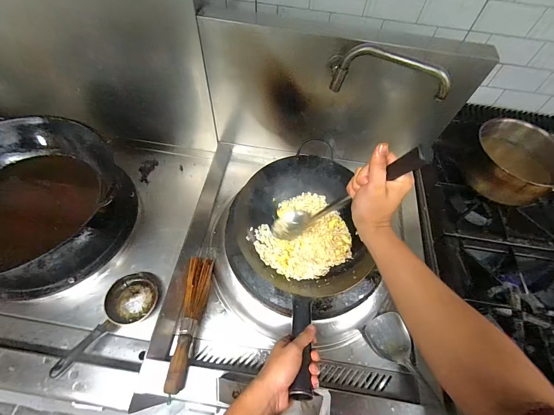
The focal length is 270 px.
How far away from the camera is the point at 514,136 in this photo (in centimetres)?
69.3

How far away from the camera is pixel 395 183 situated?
35.7 cm

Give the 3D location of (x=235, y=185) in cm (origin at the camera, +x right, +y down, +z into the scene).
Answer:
(-12.5, -6.7, 83.5)

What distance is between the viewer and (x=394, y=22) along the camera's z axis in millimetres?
651

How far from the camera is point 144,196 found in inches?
32.84

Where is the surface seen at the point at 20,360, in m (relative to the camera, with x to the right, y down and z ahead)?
(-0.528, 0.314, 0.564)

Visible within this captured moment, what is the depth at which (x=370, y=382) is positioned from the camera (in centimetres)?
59.0

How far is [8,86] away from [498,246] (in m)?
1.802

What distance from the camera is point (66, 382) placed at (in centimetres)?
55.4

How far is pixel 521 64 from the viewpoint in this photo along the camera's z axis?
69.4 centimetres

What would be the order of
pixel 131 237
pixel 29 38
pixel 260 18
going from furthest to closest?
pixel 29 38 → pixel 131 237 → pixel 260 18

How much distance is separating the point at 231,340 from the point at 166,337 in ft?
0.463

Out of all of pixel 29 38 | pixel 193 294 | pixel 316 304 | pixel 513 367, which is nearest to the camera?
pixel 513 367

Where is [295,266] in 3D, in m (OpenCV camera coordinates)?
(0.041, 0.133, 0.620)

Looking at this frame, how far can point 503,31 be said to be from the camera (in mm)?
644

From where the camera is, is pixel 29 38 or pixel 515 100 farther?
pixel 29 38

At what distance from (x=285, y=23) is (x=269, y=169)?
14.43 inches

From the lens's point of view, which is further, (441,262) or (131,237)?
(131,237)

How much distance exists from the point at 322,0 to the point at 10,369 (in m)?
1.042

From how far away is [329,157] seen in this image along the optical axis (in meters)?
0.677

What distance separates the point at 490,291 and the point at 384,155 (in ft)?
1.689

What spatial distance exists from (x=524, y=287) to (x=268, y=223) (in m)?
0.575
